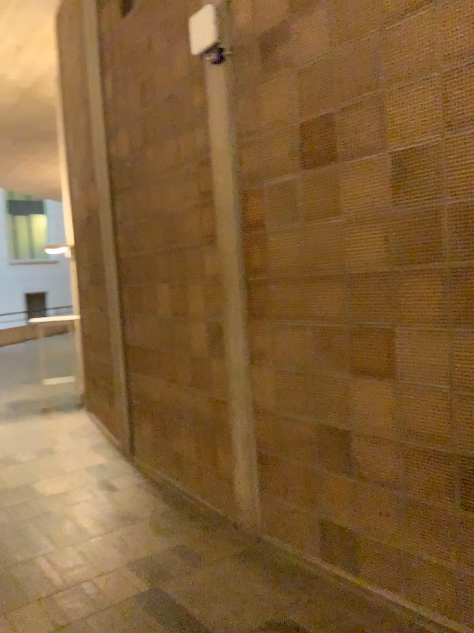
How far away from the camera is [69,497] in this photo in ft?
13.1

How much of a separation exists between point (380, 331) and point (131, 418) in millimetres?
2940

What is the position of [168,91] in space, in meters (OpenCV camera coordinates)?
(-0.47, -1.48, 3.55)

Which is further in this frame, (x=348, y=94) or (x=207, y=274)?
(x=207, y=274)

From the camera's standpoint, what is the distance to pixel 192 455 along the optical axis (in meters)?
3.72

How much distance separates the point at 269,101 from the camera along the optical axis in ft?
9.04

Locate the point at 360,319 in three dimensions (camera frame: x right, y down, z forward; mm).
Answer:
(565, 20, 2455)

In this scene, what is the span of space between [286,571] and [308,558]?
0.44ft

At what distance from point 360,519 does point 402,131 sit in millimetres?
1777

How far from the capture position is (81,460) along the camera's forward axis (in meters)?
4.84

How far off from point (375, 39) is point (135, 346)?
9.76 feet

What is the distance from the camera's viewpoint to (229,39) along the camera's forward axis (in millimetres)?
2936

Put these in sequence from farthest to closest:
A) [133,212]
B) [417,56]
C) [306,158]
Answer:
[133,212]
[306,158]
[417,56]

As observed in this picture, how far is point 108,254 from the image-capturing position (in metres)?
4.76

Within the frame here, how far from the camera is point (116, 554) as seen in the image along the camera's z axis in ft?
10.2

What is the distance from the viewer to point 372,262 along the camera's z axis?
7.81 ft

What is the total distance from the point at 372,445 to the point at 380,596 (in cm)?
71

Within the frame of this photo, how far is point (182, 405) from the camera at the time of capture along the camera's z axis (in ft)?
12.4

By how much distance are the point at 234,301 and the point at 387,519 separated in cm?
138

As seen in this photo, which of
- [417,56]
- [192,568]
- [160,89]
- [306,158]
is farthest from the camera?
[160,89]

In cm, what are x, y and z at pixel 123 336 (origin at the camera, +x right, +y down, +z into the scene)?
(-101, 19, 467)

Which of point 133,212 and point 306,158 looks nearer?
point 306,158

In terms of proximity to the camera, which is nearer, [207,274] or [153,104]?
[207,274]
